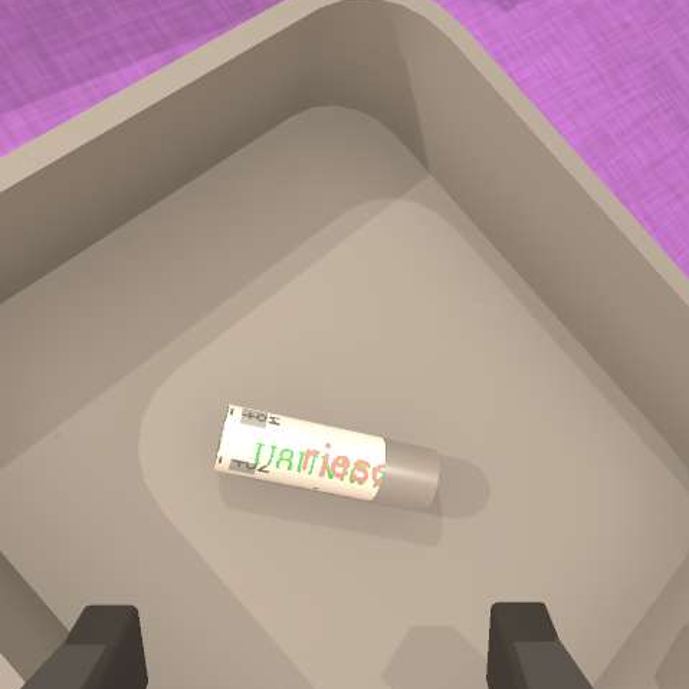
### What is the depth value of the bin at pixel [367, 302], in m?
0.232 metres

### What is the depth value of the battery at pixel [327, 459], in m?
0.193 metres

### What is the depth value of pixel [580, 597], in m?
0.222 metres

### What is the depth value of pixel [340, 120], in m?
0.250 metres

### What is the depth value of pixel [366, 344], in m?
0.228 metres

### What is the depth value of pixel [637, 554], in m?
0.232 metres

